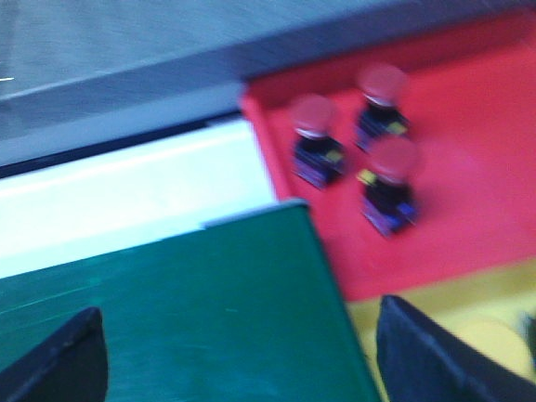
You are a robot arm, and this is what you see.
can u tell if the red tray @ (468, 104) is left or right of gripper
right
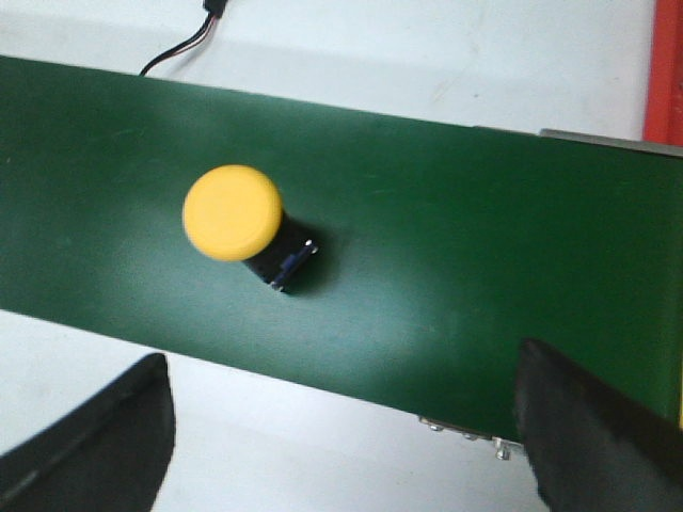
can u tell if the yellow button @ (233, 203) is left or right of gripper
left
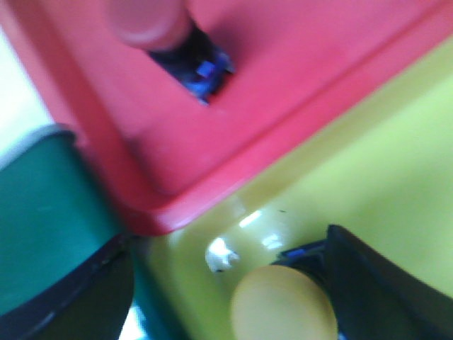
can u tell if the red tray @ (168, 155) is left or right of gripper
left
